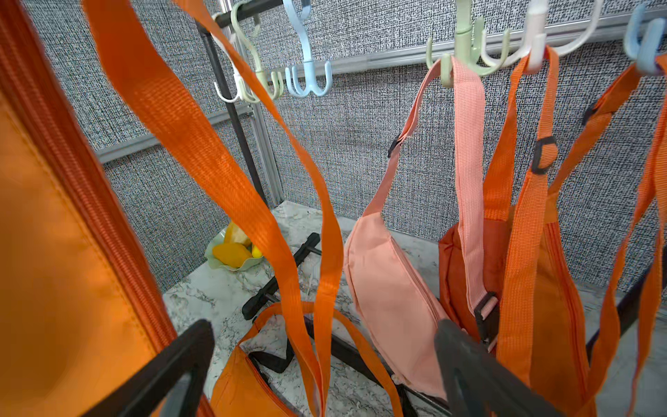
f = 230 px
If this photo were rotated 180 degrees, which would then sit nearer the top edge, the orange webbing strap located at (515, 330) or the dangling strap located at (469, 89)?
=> the orange webbing strap
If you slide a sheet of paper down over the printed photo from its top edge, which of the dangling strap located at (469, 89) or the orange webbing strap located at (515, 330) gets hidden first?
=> the dangling strap
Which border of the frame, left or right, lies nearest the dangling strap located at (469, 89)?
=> right
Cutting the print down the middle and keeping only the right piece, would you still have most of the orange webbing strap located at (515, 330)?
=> yes
